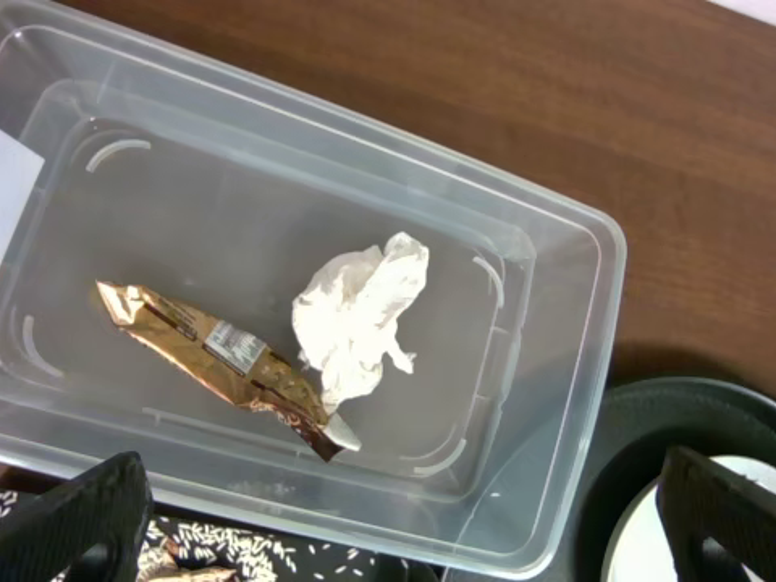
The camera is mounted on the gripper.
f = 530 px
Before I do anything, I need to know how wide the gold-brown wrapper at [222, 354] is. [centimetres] 3.6 cm
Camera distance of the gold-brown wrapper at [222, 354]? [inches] 11.7 in
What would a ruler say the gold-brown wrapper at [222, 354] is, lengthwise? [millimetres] 143 mm
